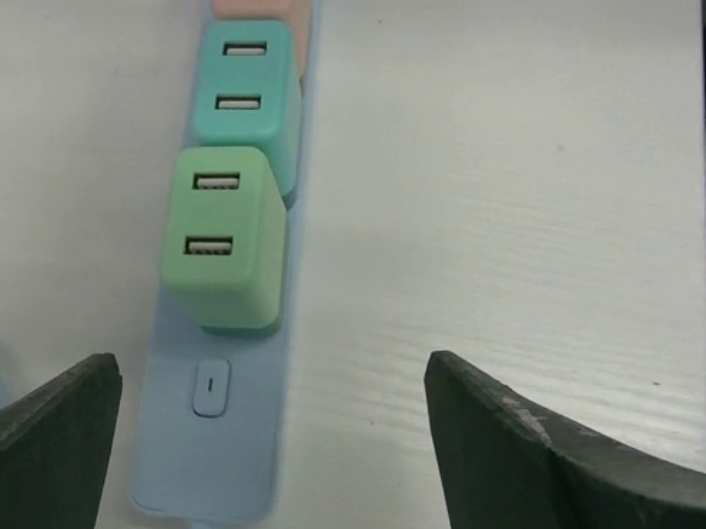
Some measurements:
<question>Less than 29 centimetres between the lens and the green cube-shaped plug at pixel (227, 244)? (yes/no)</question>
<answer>yes</answer>
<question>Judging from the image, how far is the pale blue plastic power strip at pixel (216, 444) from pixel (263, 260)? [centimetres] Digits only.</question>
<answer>6.2</answer>
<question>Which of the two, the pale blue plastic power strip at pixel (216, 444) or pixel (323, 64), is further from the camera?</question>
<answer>pixel (323, 64)</answer>
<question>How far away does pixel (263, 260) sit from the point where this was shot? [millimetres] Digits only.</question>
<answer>150</answer>
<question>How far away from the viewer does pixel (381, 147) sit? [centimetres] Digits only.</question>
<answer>24.6</answer>
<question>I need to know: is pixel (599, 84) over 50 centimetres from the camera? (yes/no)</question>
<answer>no</answer>
